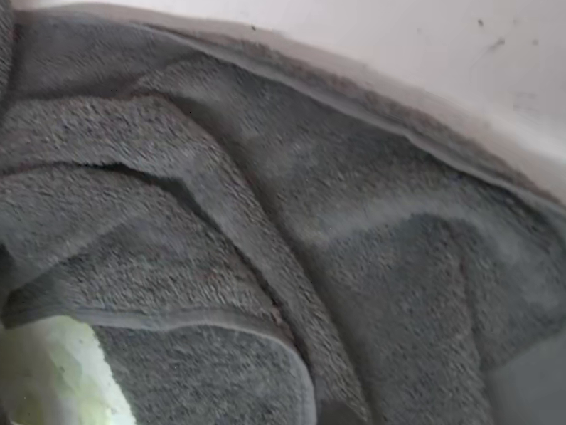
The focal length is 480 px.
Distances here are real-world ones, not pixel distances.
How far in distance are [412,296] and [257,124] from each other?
12.1 cm

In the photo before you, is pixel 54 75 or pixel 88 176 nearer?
pixel 88 176

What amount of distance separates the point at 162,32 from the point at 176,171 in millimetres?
90

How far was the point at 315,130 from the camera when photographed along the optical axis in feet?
0.940

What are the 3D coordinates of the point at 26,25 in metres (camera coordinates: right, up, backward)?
(-0.188, 0.128, -0.308)

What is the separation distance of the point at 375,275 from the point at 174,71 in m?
0.162

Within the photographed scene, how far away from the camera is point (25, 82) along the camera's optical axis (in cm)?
30.3

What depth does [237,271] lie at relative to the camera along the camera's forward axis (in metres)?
0.267

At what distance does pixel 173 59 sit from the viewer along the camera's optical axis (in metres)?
0.294

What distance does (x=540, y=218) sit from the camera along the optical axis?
11.20 inches

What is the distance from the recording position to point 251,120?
289 mm

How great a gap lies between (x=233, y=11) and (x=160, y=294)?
0.175 meters

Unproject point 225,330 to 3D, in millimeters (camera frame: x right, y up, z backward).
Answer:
(-36, -63, -285)

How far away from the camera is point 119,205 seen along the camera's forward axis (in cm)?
26.1

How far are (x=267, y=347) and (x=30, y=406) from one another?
0.163 meters

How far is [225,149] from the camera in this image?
290 mm

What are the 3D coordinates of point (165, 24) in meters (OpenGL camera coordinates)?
(-0.080, 0.118, -0.305)

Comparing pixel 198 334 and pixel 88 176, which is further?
pixel 198 334

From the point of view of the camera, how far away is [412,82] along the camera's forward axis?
29.6cm

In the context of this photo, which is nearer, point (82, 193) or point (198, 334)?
point (82, 193)

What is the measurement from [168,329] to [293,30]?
0.185 m
